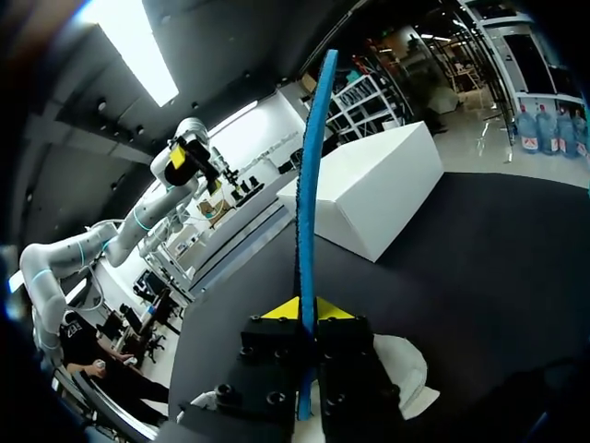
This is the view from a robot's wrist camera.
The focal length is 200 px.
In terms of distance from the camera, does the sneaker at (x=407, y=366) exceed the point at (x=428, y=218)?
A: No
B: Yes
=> A
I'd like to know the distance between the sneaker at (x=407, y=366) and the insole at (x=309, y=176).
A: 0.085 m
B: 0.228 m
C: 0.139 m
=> C
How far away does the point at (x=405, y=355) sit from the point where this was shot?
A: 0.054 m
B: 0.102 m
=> B
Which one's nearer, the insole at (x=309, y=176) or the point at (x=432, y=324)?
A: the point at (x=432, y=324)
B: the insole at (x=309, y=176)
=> B
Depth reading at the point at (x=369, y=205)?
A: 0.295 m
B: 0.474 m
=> A
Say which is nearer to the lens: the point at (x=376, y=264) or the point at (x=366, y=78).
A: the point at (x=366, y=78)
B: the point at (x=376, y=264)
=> B
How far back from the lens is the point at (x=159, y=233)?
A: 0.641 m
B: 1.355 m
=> B
